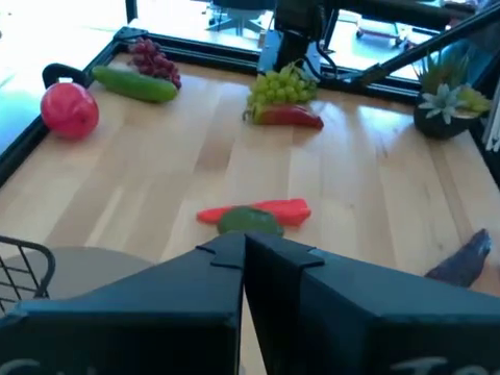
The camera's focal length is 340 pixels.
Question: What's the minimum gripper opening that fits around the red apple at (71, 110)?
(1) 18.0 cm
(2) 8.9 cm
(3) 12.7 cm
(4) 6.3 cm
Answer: 2

